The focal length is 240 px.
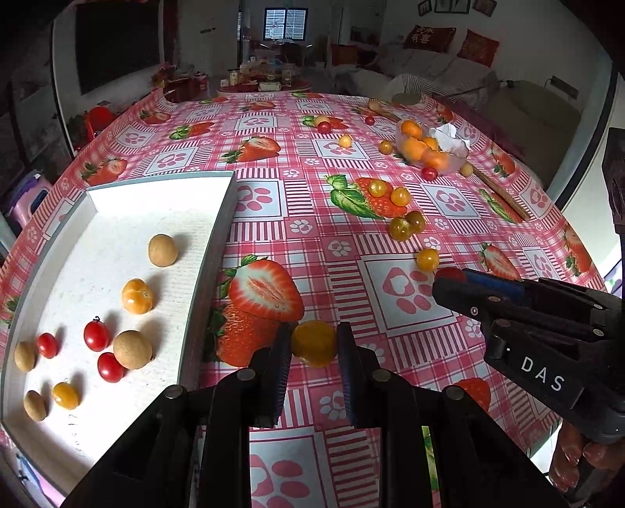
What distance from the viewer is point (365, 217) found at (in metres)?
0.230

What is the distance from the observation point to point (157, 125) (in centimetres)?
37.7

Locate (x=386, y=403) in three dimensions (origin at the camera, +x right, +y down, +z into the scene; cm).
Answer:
(2.3, 4.3, 6.5)

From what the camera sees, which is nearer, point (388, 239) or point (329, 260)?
point (329, 260)

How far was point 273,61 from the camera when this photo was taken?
1398mm

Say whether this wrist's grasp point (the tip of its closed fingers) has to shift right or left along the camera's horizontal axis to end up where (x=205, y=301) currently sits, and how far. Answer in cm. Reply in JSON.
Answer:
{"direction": "left", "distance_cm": 6.9}

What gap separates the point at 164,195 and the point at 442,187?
34.9cm

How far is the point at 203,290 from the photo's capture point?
13.6 centimetres

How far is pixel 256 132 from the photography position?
0.338m

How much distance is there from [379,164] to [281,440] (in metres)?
0.329

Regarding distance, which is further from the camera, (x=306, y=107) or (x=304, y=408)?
(x=306, y=107)

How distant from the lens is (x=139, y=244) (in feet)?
0.588

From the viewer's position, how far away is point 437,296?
13.9 cm

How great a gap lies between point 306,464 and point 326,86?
3790mm

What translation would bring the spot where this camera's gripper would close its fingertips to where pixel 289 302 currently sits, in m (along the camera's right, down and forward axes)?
(-0.018, -0.010, 0.037)

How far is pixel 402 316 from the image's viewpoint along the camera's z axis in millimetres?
168

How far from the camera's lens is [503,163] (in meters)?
0.351

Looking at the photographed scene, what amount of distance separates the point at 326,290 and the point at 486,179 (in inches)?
15.02

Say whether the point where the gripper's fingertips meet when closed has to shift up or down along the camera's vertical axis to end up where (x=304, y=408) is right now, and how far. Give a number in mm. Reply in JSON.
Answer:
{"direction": "down", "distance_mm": 48}

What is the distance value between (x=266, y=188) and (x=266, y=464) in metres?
0.245

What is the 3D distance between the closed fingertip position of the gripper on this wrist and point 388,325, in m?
0.062

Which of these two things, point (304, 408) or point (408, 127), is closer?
point (304, 408)

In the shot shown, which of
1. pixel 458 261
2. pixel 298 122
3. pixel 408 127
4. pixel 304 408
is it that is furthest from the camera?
pixel 298 122

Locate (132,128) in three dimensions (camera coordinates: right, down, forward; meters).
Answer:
(-0.374, -0.284, 0.324)

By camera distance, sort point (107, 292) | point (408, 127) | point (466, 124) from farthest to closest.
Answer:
1. point (466, 124)
2. point (408, 127)
3. point (107, 292)

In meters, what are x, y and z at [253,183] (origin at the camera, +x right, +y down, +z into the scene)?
(-0.068, -0.092, 0.248)

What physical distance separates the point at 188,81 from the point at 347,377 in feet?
12.496
